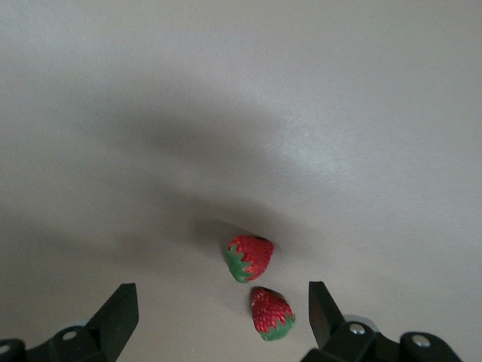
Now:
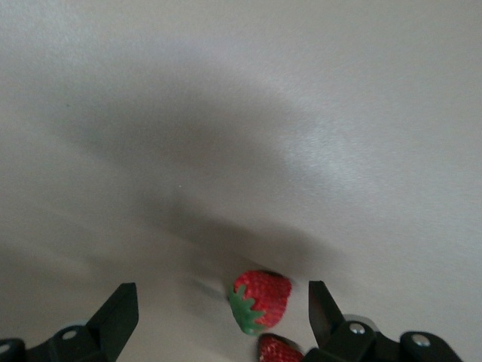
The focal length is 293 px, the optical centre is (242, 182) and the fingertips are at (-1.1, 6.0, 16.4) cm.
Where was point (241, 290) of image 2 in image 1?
[233, 248]
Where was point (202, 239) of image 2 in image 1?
[203, 212]
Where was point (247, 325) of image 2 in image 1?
[238, 273]
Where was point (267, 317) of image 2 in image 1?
[254, 266]
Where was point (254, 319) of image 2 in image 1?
[244, 268]
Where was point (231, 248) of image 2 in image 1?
[226, 218]
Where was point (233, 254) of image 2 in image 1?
[227, 223]
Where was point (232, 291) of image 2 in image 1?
[227, 249]
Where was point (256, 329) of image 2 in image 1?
[246, 277]
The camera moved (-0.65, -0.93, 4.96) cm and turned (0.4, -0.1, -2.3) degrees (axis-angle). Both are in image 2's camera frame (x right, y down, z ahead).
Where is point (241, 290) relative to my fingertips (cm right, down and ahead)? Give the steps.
Match in image 1: (233, 248)
Lens distortion: small
With the camera's turn undone = (233, 248) rotated by (-0.4, 0.1, 2.3) degrees = (231, 250)
Shift in y = 250 - 290 = -40 px
Pixels from centre = 250 - 182 = 68 px
Depth = (focal length * move down - pixels from centre * move ahead) / shift = (293 * (-0.93) - 68 * 4.96) / (-40) = (-272.49 - 337.28) / (-40) = -609.77 / (-40) = 15.2 cm
Right of the camera = (x - centre x) * depth / focal length = (241 - 242) * 15.2 / 293 = -0.1 cm
Down from the camera = (y - centre y) * depth / focal length = (290 - 182) * 15.2 / 293 = 5.6 cm
Offset = (right, down, depth) - fingertips = (-0.1, 5.6, 15.2) - (-1.1, 6.0, 16.4) = (1.0, -0.4, -1.2) cm
Between the fingers? yes
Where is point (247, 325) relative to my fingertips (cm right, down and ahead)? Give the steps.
Match in image 1: (238, 273)
Lens distortion: small
With the camera's turn undone = (238, 273) rotated by (-0.4, 0.1, 2.3) degrees = (235, 275)
Shift in y = 275 - 325 = -50 px
Pixels from centre = 275 - 182 = 93 px
Depth = (focal length * move down - pixels from centre * move ahead) / shift = (293 * (-0.93) - 93 * 4.96) / (-50) = (-272.49 - 461.28) / (-50) = -733.77 / (-50) = 14.7 cm
Right of the camera = (x - centre x) * depth / focal length = (247 - 242) * 14.7 / 293 = 0.3 cm
Down from the camera = (y - centre y) * depth / focal length = (325 - 182) * 14.7 / 293 = 7.2 cm
Offset = (right, down, depth) - fingertips = (0.3, 7.2, 14.7) - (-1.1, 6.0, 16.4) = (1.4, 1.2, -1.7) cm
Between the fingers? maybe
